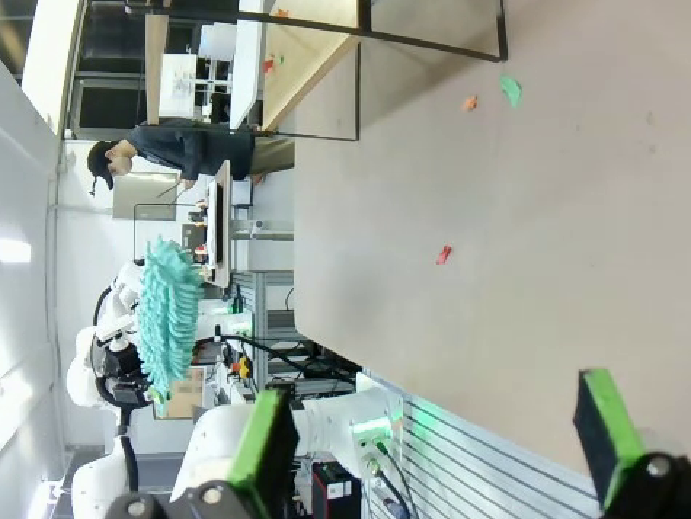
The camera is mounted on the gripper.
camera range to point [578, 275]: 0.40 metres
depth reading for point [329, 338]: 1.00 metres
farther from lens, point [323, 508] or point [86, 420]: Point [86, 420]
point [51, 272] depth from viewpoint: 5.43 metres
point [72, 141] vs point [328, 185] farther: Point [72, 141]
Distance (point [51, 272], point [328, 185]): 5.60 metres
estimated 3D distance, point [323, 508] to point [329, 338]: 1.52 metres
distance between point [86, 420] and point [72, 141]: 3.40 metres
